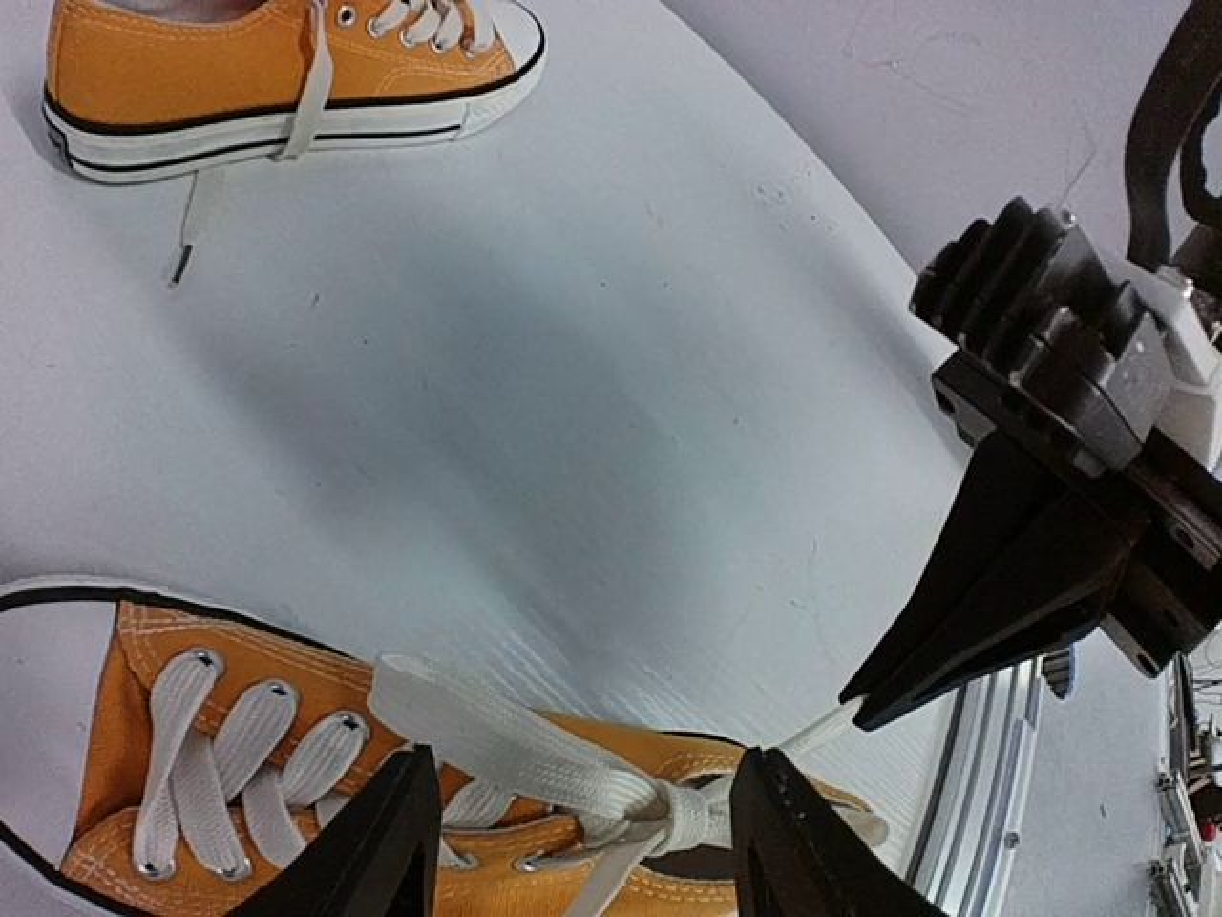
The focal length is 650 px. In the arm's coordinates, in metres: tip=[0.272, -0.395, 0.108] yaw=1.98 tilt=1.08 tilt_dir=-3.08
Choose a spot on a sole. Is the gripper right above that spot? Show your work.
Sole: pixel (134, 153)
Going straight down, the gripper lands at: (517, 778)
Error right in the picture ≈ -0.141 m
Error up in the picture ≈ 0.171 m
Picture right, in the arm's axes = (cos(yaw), sin(yaw)) = (cos(1.98), sin(1.98)) = (-0.398, 0.917)
Picture up, in the arm's axes = (-sin(yaw), cos(yaw)) = (-0.917, -0.398)
Move = error right × picture right + error up × picture up = -0.141 × (-0.398, 0.917) + 0.171 × (-0.917, -0.398) = (-0.101, -0.197) m
Goal = tip + move = (0.272, -0.395) + (-0.101, -0.197) = (0.171, -0.592) m
Length of the move = √((-0.101)² + (-0.197)²) = 0.221 m
Lined up (within 0.02 m)? 0.221 ≥ 0.02, so no
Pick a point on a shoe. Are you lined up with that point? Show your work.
Shoe: pixel (184, 740)
Going straight down, the gripper lands at: (517, 778)
Error right in the picture ≈ -0.063 m
Error up in the picture ≈ -0.001 m
Picture right, in the arm's axes = (cos(yaw), sin(yaw)) = (cos(1.98), sin(1.98)) = (-0.398, 0.917)
Picture up, in the arm's axes = (-sin(yaw), cos(yaw)) = (-0.917, -0.398)
Move = error right × picture right + error up × picture up = -0.063 × (-0.398, 0.917) + (-0.001) × (-0.917, -0.398) = (0.026, -0.057) m
Goal = tip + move = (0.272, -0.395) + (0.026, -0.057) = (0.298, -0.452) m
Length of the move = √(0.026² + (-0.057)²) = 0.063 m
Lined up (within 0.02 m)? 0.063 ≥ 0.02, so no
